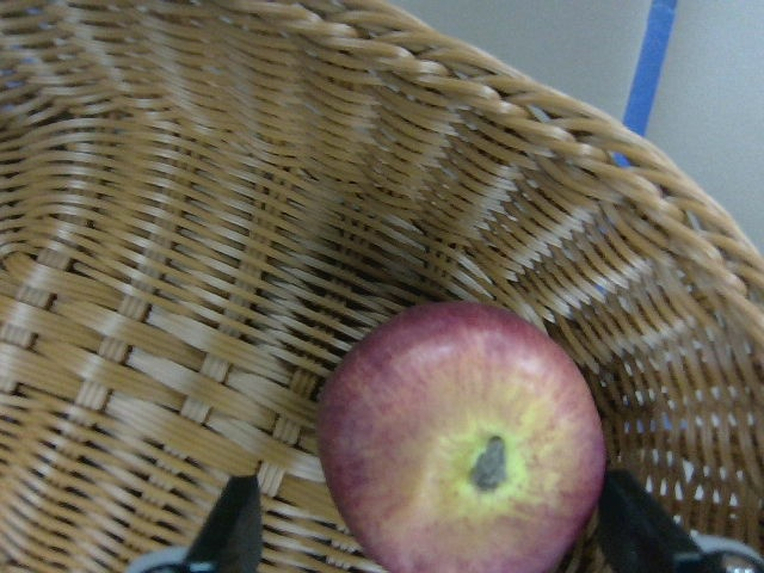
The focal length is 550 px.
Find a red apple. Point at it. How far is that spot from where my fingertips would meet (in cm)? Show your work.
Where the fingertips would meet: at (425, 488), depth ≈ 16.0 cm
Red apple: at (462, 444), depth ≈ 13.6 cm
Ahead = object depth − fingertip depth = 13.6 − 16.0 = -2.4 cm
Right of the fingertips ≈ 0.7 cm
Down from the fingertips ≈ -2.0 cm
Total distance = √(ahead² + right² + down²) = √((-2.4)² + 0.7² + (-2.0)²) = 3.2 cm
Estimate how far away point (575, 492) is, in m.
0.138
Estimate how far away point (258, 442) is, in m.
0.189
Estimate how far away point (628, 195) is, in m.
0.145
